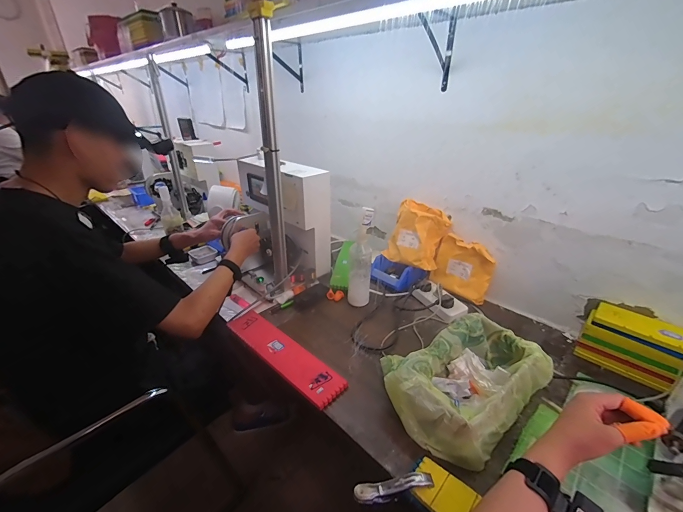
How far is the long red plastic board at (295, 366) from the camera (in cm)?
72.8
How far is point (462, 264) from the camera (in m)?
0.898
